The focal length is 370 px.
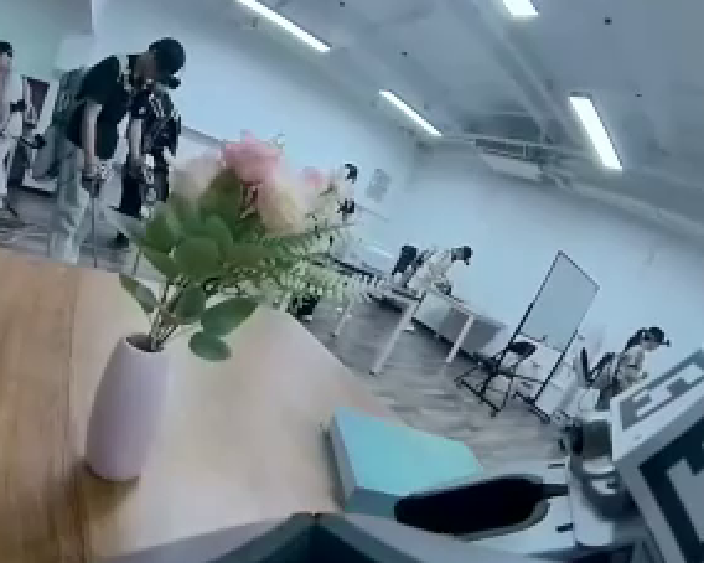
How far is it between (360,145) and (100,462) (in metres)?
5.831

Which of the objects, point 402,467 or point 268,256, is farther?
point 402,467

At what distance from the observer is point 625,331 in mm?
3858

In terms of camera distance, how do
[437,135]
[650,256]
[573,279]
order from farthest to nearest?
1. [437,135]
2. [650,256]
3. [573,279]

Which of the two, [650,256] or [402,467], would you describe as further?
[650,256]

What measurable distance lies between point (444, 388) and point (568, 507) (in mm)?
3558

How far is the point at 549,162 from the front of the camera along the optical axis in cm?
469.9

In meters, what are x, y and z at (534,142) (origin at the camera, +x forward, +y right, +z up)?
(4.610, 2.361, 1.816)

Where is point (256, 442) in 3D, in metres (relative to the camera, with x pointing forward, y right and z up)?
(0.400, -0.110, -0.188)

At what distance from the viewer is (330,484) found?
38.4 cm

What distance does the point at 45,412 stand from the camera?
270mm

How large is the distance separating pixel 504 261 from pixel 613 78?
8.547 ft

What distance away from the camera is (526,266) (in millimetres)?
4867

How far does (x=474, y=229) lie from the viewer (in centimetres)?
541.7

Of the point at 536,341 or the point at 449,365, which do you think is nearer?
the point at 536,341

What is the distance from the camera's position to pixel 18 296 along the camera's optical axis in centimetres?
42.5

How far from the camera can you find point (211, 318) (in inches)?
10.39

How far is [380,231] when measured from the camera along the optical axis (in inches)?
229.76

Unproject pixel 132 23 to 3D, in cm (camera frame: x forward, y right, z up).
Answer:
(371.6, -256.5, 326.6)

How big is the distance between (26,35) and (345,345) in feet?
16.753

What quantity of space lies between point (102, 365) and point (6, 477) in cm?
20.9

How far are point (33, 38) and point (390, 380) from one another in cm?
546.5

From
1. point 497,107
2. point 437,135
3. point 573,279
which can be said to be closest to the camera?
point 573,279
